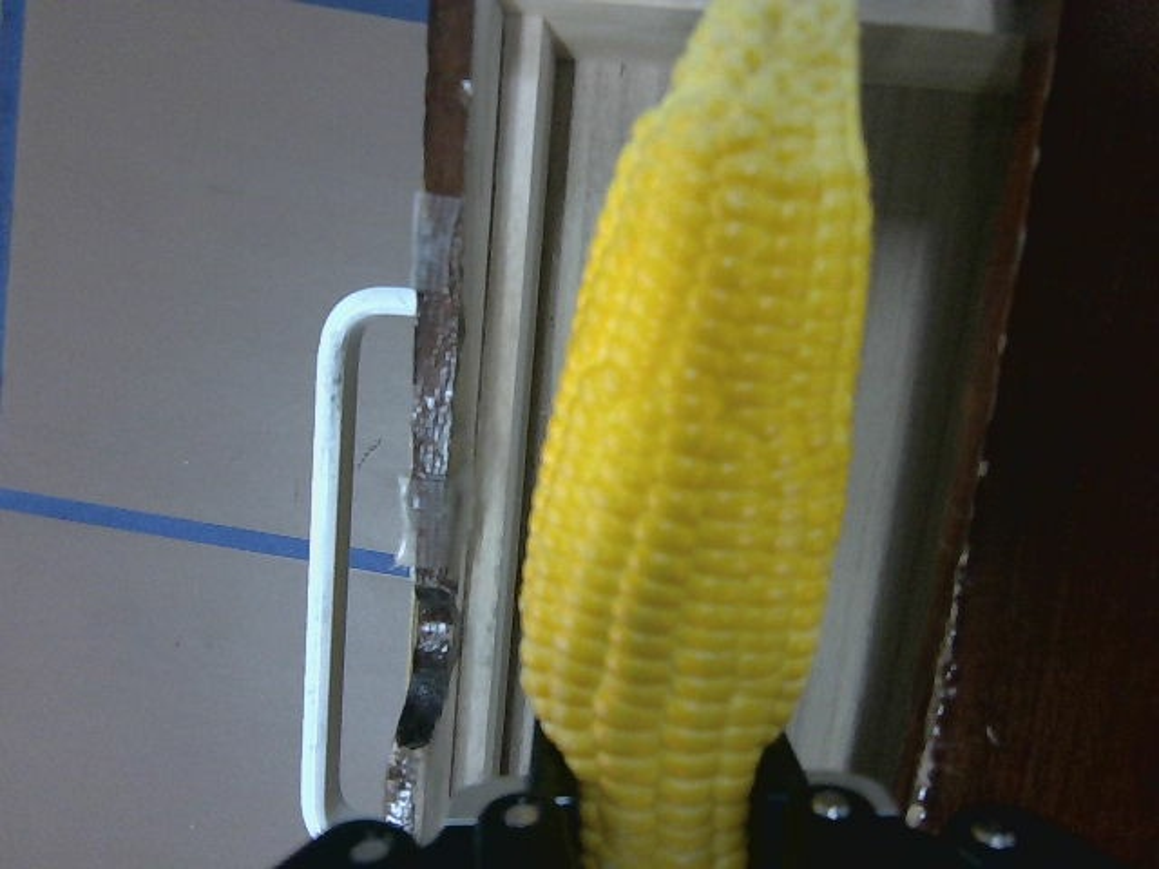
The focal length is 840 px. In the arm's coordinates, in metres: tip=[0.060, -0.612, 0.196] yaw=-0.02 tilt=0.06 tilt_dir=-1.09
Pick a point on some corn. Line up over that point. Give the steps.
Corn: at (690, 502)
Spot straight below the gripper: (649, 738)
Offset right in the picture ≈ 0.003 m
Offset up in the picture ≈ 0.054 m
Picture right, in the arm's axes = (cos(yaw), sin(yaw)) = (cos(-0.02), sin(-0.02)) = (1.000, -0.020)
Picture up, in the arm's axes = (-sin(yaw), cos(yaw)) = (0.020, 1.000)
Move = offset right · picture right + offset up · picture up = 0.003 · (1.000, -0.020) + 0.054 · (0.020, 1.000) = (0.004, 0.054) m
New position = tip + move = (0.060, -0.612) + (0.004, 0.054) = (0.064, -0.558) m
Distance to move = √(0.004² + 0.054²) = 0.054 m
Lined up before moving (within 0.02 m)? 0.054 ≥ 0.02, so no
